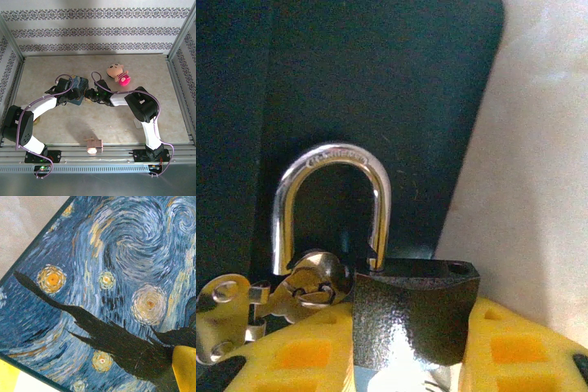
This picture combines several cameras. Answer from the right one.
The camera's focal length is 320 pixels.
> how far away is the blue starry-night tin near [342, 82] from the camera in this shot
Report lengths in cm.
approx. 7.9 centimeters
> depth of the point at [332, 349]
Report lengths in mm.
approx. 67 millimeters
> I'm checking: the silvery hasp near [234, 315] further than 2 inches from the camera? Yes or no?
yes
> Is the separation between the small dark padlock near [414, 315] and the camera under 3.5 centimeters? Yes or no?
no
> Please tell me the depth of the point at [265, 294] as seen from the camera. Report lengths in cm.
approx. 8.3 centimeters
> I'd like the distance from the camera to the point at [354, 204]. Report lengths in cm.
approx. 9.2 centimeters
